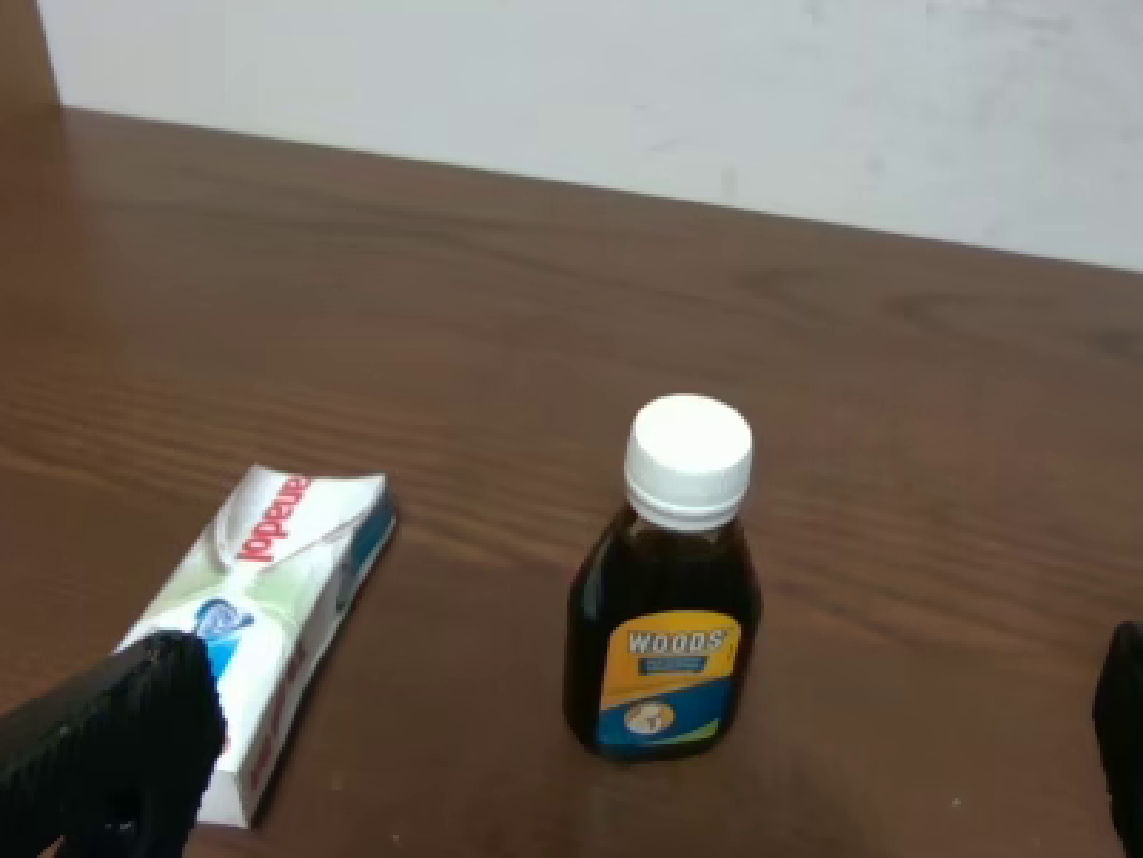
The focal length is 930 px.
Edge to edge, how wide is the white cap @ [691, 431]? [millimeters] 28 mm
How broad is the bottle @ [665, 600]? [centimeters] 4.7 cm
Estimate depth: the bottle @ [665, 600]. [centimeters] 23.1 cm
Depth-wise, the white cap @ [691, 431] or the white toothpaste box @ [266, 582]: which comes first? The white cap
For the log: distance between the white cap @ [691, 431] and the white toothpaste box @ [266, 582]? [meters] 0.142 m
